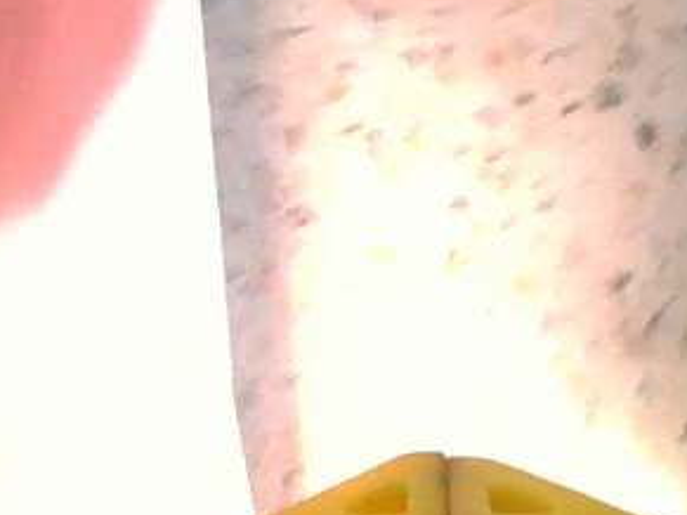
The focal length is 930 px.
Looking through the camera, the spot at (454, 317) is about 4.5 in away.
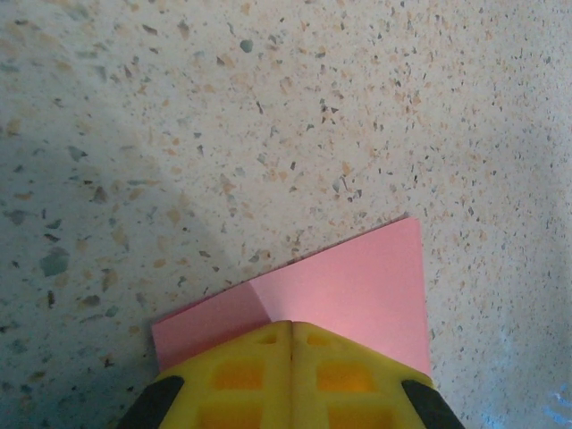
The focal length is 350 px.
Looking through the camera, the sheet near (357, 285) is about 4.4 in away.
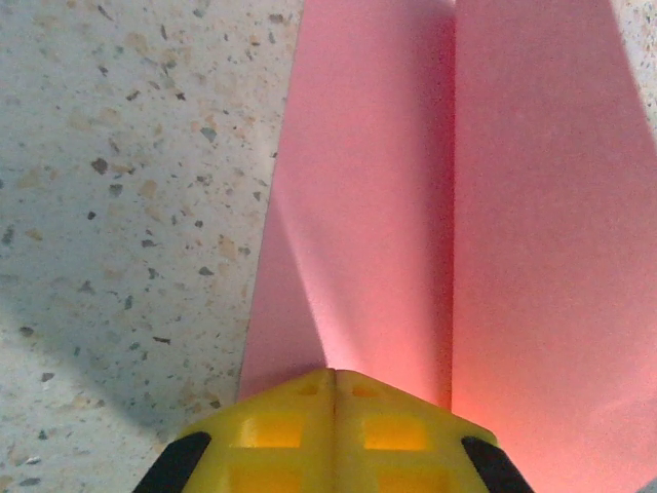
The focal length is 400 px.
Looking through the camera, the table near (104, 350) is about 2.8 in away.
